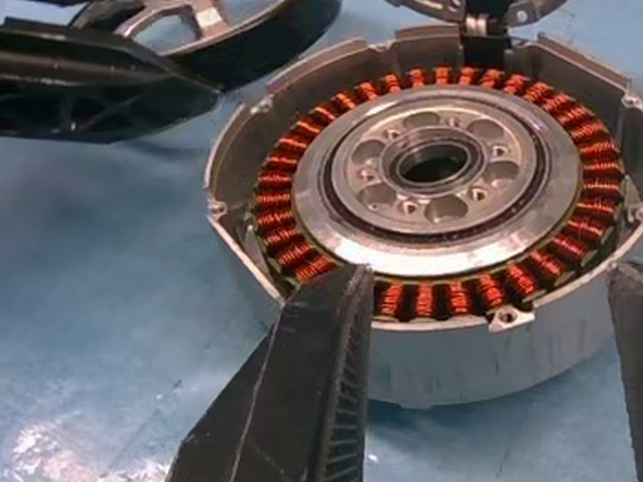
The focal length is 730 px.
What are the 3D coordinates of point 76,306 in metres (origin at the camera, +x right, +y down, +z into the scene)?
(-0.058, 0.016, 0.182)

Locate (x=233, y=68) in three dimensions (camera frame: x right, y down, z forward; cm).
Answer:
(-2.4, -4.7, 19.9)

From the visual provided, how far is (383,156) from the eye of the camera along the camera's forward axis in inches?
6.07

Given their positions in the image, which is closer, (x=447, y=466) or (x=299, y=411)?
(x=299, y=411)

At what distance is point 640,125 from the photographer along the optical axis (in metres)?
0.15

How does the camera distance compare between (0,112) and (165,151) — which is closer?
(0,112)

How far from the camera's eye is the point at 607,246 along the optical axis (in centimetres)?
13.3

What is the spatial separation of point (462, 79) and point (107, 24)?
0.385ft

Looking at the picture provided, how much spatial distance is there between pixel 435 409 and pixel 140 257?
86 mm

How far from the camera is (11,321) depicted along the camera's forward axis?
0.18 meters

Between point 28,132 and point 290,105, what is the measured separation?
62 mm

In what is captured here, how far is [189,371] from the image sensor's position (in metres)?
0.16

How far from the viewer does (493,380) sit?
12.5cm

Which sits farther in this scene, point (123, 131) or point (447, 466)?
point (123, 131)

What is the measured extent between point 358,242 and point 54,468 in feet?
0.25

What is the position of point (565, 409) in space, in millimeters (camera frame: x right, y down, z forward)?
(47, 33, 138)

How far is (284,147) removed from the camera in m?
0.17

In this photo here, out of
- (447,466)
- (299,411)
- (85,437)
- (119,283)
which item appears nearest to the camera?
(299,411)

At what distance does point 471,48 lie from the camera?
0.570ft

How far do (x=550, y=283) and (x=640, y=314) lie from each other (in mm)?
42

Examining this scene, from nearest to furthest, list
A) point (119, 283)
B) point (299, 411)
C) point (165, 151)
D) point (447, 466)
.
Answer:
point (299, 411), point (447, 466), point (119, 283), point (165, 151)

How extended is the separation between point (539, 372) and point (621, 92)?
0.07 m

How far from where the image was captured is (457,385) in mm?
127
